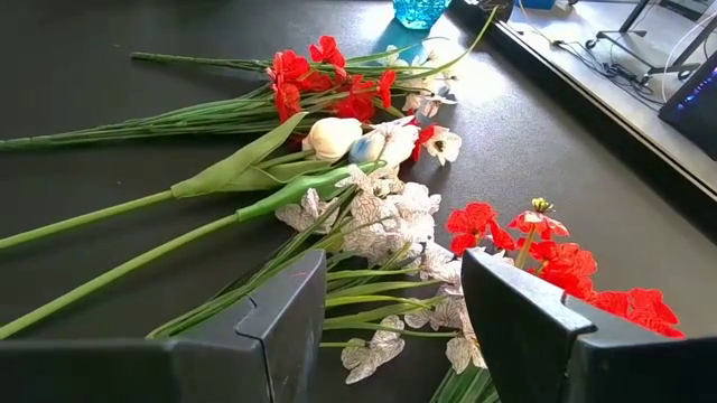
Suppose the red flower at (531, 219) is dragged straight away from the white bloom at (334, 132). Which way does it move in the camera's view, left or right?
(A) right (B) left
A

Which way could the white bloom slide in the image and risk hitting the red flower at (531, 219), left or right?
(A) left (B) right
B

